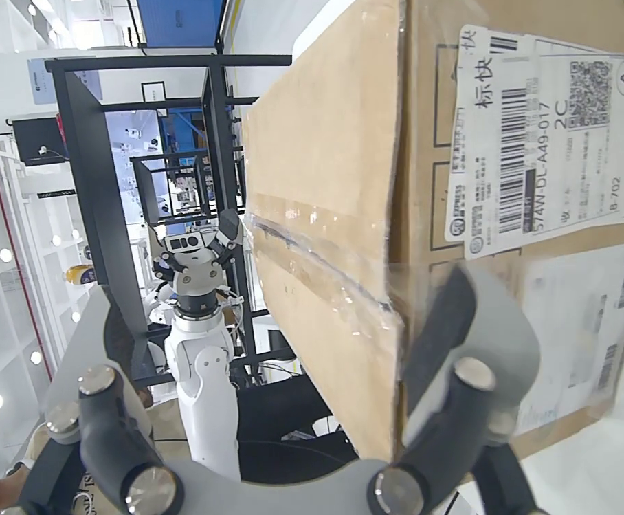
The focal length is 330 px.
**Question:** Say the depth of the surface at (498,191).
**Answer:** 0.134m

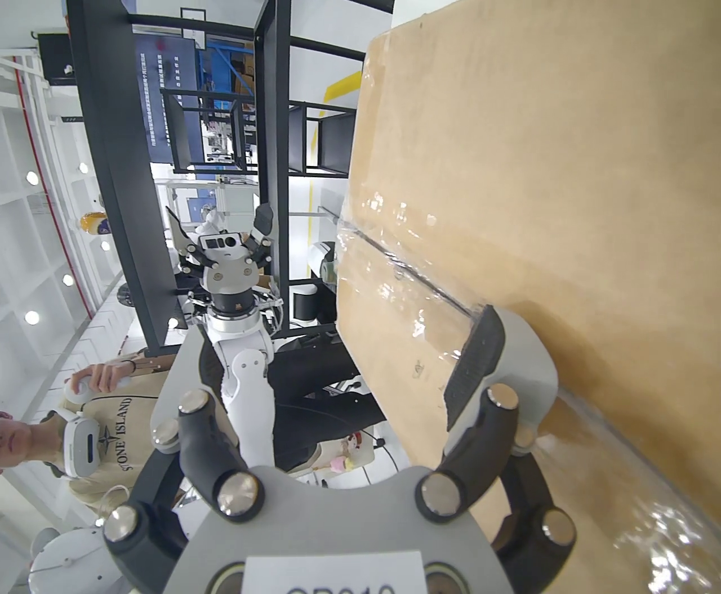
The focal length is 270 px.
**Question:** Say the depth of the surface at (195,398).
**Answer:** 0.077m

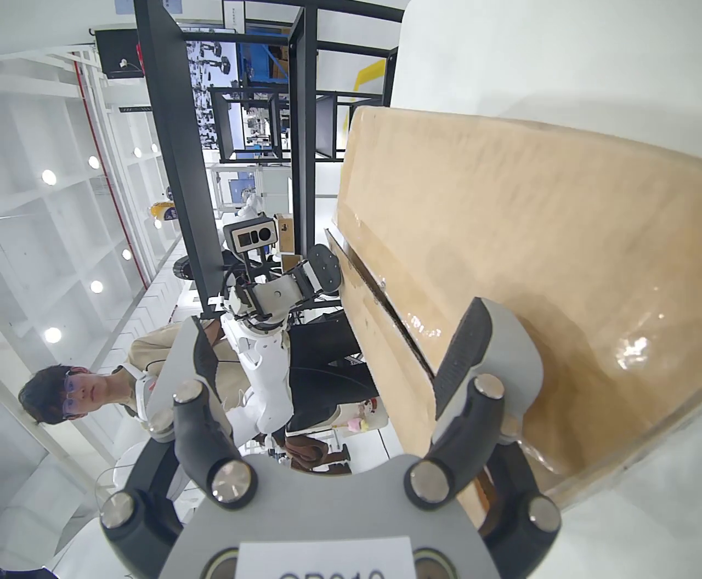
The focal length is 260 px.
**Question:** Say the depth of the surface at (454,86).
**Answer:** 0.357m

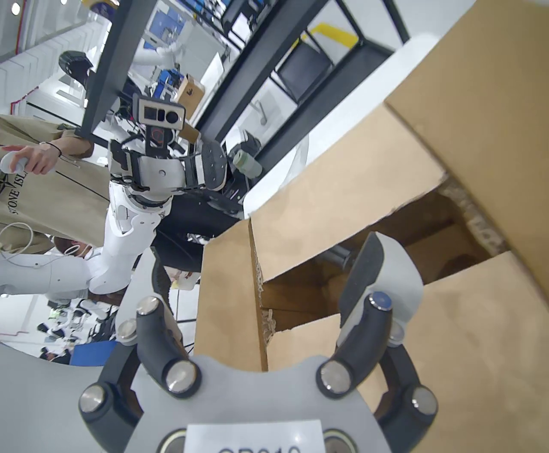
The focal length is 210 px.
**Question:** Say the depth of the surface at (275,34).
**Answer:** 0.517m

